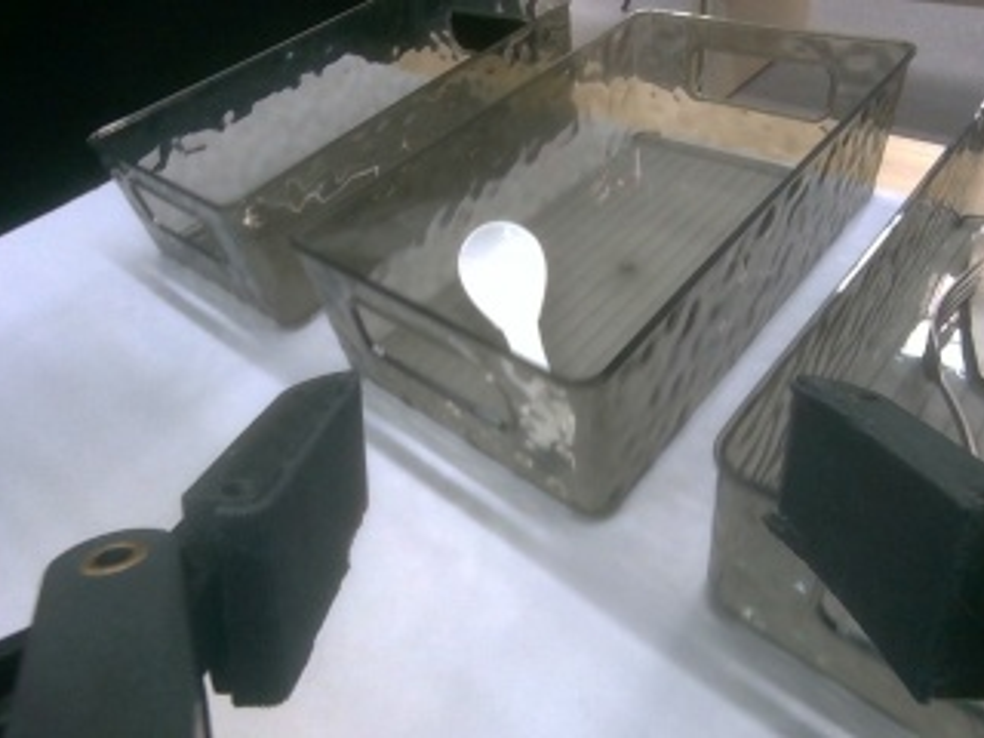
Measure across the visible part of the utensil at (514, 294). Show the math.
Real size: about 3.5 cm
Edges: (469, 296), (543, 294)
Apparent size = sqrt((543 - 469)^2 + (296 - 294)^2) = 74 px
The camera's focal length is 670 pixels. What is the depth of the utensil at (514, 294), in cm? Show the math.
Depth = focal length * real size / apparent size = 670 * 3.5 / 74 = 31.7 cm
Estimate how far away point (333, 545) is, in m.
0.082
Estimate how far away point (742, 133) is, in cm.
39.3
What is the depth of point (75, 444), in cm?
31.3
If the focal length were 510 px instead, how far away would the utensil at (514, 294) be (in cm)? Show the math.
Depth = focal length * real size / apparent size = 510 * 3.5 / 74 = 24.1 cm
